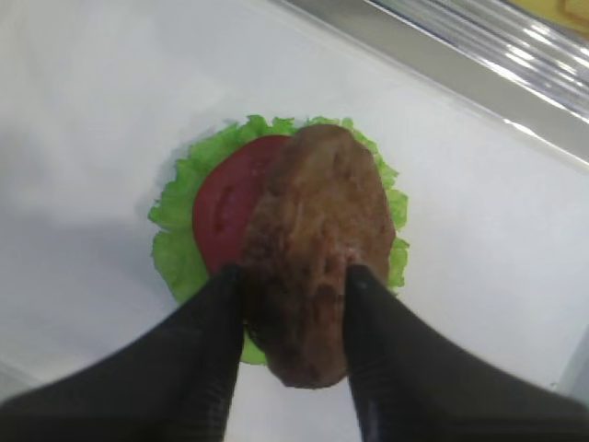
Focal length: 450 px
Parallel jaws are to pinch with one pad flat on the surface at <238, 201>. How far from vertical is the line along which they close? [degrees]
1°.

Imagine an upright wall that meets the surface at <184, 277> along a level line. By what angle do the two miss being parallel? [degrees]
82°.

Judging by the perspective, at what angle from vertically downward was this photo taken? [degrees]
6°.

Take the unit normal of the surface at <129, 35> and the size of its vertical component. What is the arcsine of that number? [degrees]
90°.

